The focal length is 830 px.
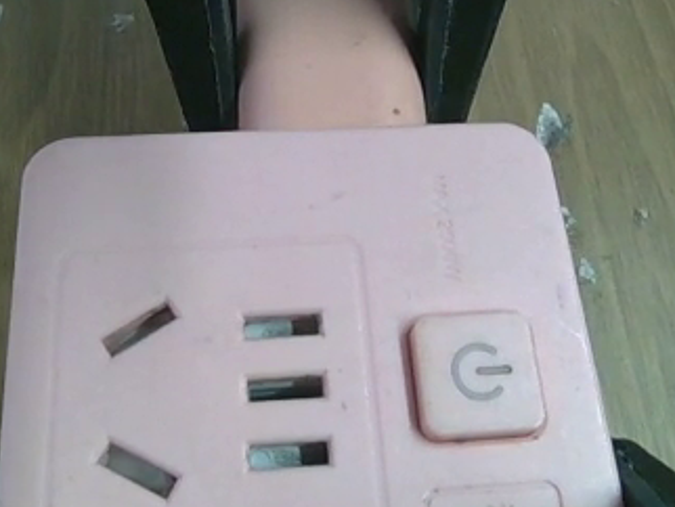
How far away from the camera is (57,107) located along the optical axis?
187 millimetres

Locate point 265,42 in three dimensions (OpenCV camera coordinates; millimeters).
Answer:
(-10, -29, 113)

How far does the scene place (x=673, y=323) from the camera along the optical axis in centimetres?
18.0

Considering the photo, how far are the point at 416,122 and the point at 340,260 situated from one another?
0.035m

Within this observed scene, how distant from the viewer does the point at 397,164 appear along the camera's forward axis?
0.293 ft

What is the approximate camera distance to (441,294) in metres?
0.084

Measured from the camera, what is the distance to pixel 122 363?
0.260ft

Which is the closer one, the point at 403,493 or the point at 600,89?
the point at 403,493

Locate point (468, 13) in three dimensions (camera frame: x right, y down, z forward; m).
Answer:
(0.017, -0.032, 0.108)

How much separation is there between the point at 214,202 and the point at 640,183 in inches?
5.32

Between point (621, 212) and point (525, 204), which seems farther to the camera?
point (621, 212)

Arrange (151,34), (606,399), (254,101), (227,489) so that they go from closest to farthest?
(227,489) < (254,101) < (606,399) < (151,34)

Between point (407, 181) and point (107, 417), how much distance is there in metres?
0.039

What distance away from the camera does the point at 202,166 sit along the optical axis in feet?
0.288

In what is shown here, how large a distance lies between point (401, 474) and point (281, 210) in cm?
2.9

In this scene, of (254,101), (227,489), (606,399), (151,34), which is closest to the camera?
(227,489)

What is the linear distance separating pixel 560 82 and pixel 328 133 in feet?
0.416

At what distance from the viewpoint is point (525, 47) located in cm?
20.3

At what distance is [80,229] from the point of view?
0.274 ft

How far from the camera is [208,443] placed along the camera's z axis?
0.254 ft

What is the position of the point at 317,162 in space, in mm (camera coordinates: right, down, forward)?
(-2, -10, 88)

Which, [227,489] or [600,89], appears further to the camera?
[600,89]
